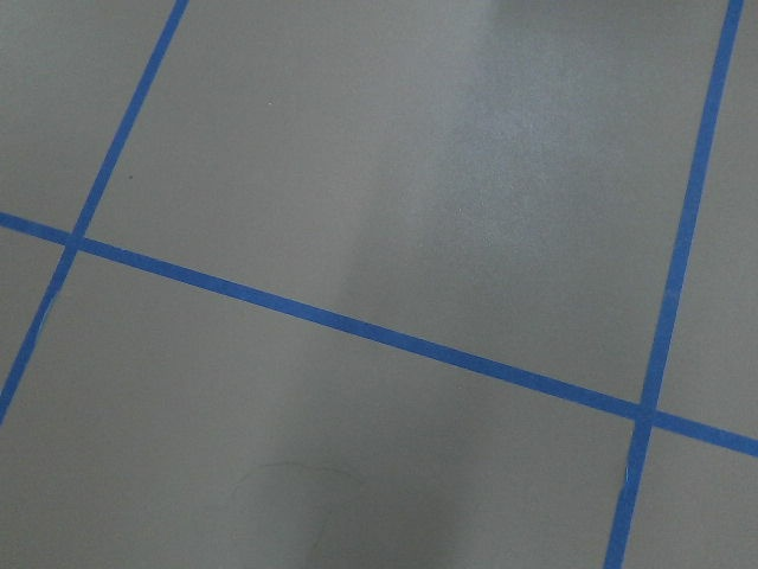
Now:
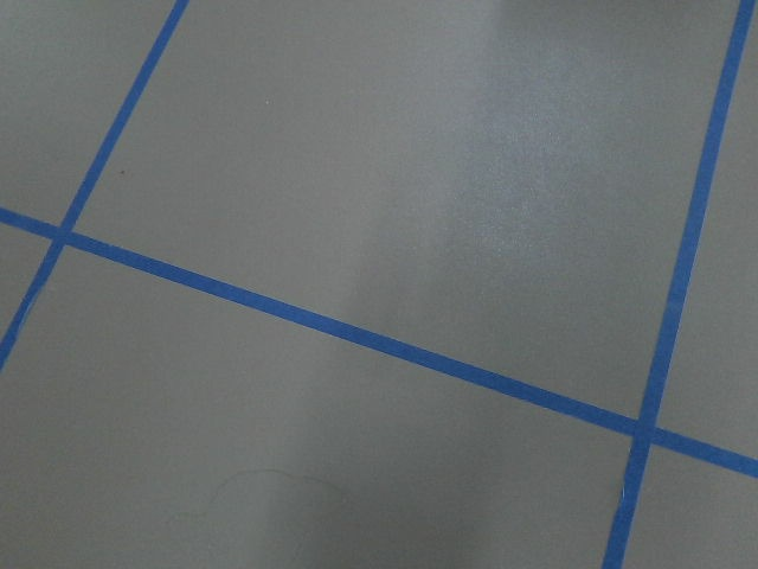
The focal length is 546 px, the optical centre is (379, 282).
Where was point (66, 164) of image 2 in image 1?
[75, 170]
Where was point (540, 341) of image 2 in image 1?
[544, 332]
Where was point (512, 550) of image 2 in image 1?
[522, 531]
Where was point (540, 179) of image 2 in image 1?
[540, 173]
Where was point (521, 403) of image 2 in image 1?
[527, 391]
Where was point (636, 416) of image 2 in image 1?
[637, 401]
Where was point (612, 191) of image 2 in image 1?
[610, 183]
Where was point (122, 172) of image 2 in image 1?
[130, 177]
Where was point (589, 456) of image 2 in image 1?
[593, 440]
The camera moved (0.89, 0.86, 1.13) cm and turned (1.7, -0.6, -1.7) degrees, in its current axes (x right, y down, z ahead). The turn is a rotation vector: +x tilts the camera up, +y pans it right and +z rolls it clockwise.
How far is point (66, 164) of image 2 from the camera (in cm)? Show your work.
Same point in image 1: (75, 170)
Lens distortion: small
Without the rotation = (75, 170) rotated by (-1.7, 0.6, 1.7) degrees = (87, 179)
Parallax in x = 87 - 66 = 21 px
Pixels from centre = 87 - 379 = -292 px
Depth = (focal length * move right - pixels from centre * move ahead) / parallax = (546 * 0.89 - (-292) * 1.13) / 21 = (485.94 - (-329.96)) / 21 = 815.9 / 21 = 38.9 cm
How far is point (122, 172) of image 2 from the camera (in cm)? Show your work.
Same point in image 1: (130, 177)
Lens distortion: small
Without the rotation = (130, 177) rotated by (-1.7, 0.6, 1.7) degrees = (141, 187)
Parallax in x = 141 - 122 = 19 px
Pixels from centre = 141 - 379 = -238 px
Depth = (focal length * move right - pixels from centre * move ahead) / parallax = (546 * 0.89 - (-238) * 1.13) / 19 = (485.94 - (-268.94)) / 19 = 754.88 / 19 = 39.7 cm
